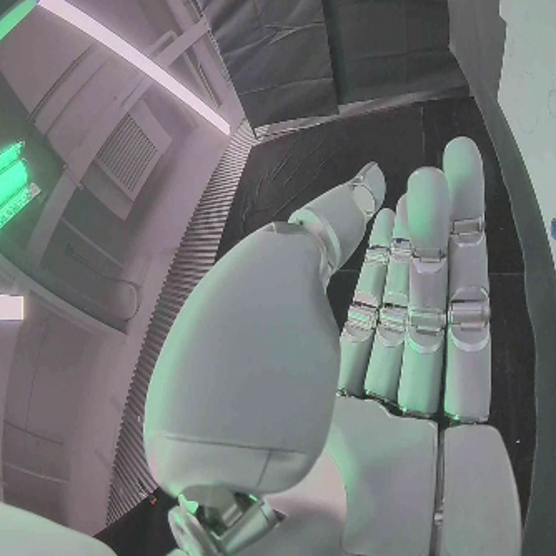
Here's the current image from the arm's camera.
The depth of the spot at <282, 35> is 0.84 metres.
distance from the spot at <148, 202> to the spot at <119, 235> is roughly 0.35 metres
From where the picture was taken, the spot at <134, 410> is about 1.35 metres away.
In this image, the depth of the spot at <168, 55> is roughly 1.43 metres.
